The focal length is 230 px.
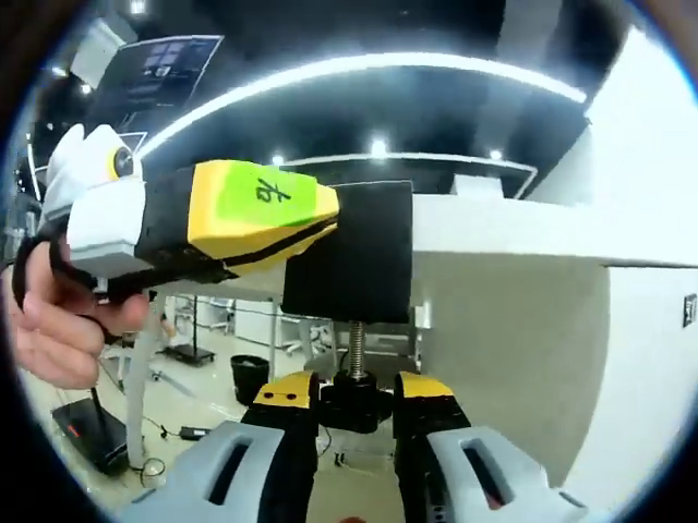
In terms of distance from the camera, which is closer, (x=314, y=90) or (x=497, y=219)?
(x=497, y=219)

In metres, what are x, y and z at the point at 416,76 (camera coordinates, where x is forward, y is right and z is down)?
(1.846, 0.619, -2.023)

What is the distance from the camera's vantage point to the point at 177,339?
1415mm

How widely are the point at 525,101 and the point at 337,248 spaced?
3345 mm

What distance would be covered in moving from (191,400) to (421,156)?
11.873ft

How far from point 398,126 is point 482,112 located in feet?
3.822

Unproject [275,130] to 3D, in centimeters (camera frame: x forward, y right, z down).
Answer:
(267.0, -116.3, -184.0)

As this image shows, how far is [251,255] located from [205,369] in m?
1.875

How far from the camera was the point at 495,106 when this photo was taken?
2.004 metres

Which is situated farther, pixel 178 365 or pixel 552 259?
pixel 178 365

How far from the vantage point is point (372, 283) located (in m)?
0.079

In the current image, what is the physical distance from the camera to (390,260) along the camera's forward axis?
79mm

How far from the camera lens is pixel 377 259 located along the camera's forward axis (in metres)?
0.079

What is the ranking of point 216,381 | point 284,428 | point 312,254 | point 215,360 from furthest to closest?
point 215,360 > point 216,381 > point 312,254 > point 284,428

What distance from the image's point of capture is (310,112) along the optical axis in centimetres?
242.4

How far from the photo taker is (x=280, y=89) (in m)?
2.003

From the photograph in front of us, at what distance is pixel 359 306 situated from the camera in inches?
3.08

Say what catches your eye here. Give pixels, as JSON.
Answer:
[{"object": "bench", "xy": [567, 233]}]
